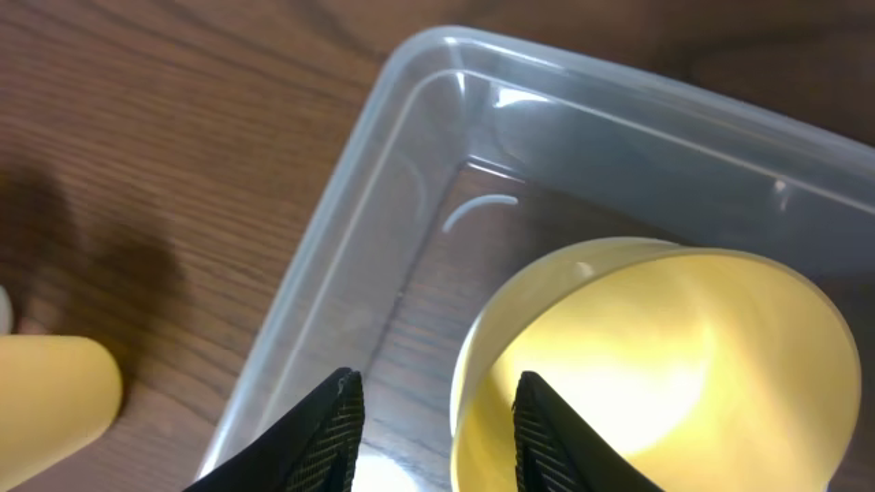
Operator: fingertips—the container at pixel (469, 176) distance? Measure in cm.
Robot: The straight-line distance between the gripper tips and the container at pixel (469, 176) is 14.3 centimeters.
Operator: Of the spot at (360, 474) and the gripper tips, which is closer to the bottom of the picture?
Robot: The spot at (360, 474) is nearer the bottom of the picture than the gripper tips.
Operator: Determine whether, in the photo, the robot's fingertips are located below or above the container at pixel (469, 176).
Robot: In the photo, the robot's fingertips are below the container at pixel (469, 176).
